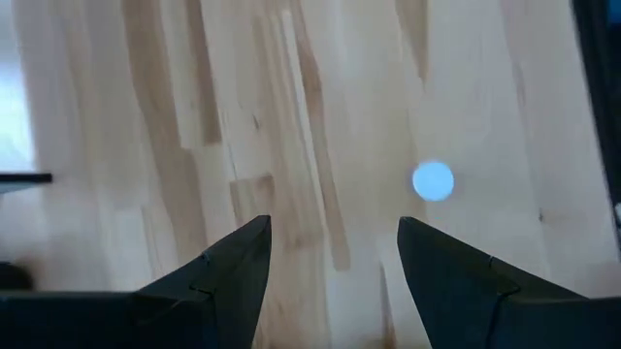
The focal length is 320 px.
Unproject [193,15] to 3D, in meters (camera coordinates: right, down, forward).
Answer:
(-0.119, -0.162, 0.312)

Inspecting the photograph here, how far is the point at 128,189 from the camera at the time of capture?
12.82 inches

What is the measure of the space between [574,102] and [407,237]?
0.851ft

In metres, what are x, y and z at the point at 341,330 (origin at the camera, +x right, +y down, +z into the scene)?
(0.026, 0.142, 0.291)

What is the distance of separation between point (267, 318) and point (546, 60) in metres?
0.339

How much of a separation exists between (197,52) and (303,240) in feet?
0.699

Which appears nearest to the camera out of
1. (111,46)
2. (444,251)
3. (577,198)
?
(444,251)

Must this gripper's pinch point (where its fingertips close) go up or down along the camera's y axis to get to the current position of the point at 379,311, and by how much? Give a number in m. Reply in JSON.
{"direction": "down", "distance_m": 0.104}

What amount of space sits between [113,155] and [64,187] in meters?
0.069

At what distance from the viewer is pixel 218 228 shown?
12.21 inches

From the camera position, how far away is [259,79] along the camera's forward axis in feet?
0.991

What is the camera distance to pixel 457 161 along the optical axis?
0.900 feet

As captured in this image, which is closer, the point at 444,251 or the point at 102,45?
the point at 444,251

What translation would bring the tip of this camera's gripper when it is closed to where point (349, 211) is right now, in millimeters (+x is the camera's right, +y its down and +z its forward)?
(24, 13, 180)

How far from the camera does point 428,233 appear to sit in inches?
3.58

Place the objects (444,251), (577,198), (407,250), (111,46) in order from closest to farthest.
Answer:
(444,251), (407,250), (577,198), (111,46)

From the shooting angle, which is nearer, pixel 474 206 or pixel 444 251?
pixel 444 251

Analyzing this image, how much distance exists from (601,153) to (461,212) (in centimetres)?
12.0

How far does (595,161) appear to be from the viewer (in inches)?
10.11

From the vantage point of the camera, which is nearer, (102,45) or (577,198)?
(577,198)

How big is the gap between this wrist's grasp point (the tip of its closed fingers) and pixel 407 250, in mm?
23

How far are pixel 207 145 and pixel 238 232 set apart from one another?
24.1cm

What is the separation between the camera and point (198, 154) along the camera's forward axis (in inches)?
12.32

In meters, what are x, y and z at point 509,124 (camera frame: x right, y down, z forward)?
(0.169, -0.045, 0.267)

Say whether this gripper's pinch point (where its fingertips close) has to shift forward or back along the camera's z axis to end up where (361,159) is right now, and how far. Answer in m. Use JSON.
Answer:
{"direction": "forward", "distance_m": 0.178}

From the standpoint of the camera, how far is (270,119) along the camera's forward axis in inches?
11.85

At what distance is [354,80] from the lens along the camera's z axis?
11.33 inches
